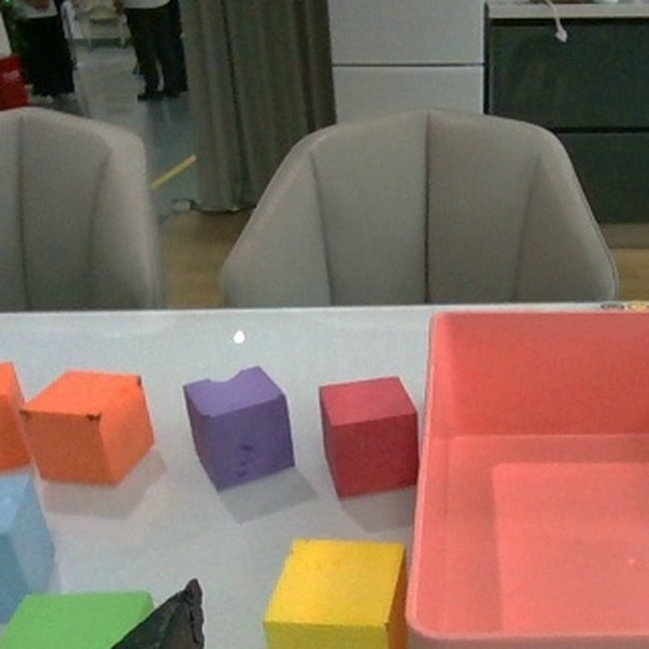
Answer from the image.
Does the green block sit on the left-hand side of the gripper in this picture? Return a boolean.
true
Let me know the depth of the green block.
14.6 inches
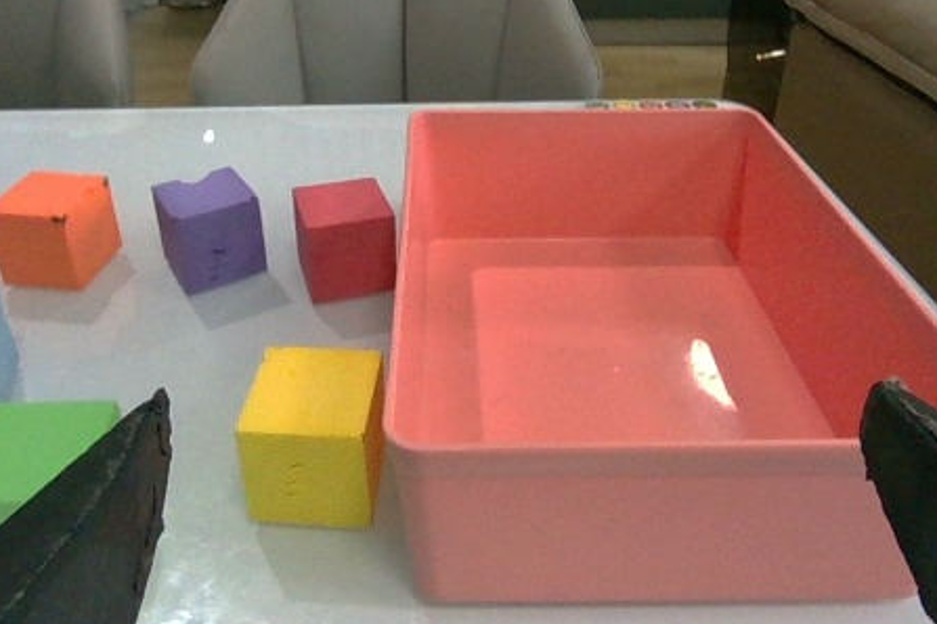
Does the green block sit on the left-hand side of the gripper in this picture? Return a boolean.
true
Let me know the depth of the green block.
14.6 inches
